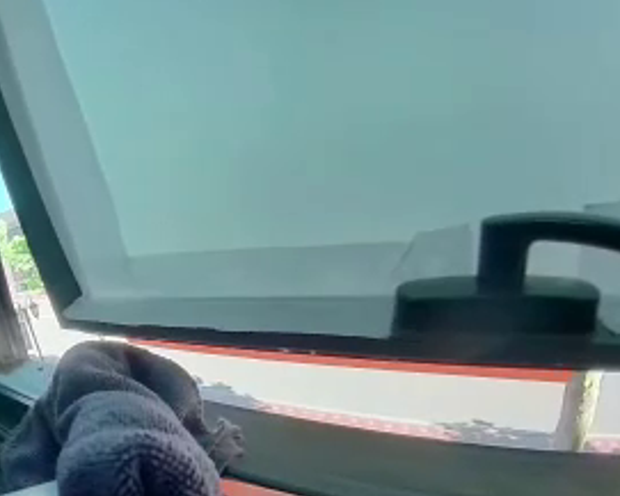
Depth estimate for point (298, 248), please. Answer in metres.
0.266 metres.
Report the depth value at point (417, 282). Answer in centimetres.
23.5 centimetres.
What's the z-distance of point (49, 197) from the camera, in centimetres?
30.3 centimetres.
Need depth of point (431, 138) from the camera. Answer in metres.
0.225 metres.
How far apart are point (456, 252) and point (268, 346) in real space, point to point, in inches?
5.4 inches.
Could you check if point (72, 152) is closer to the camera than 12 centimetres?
No.
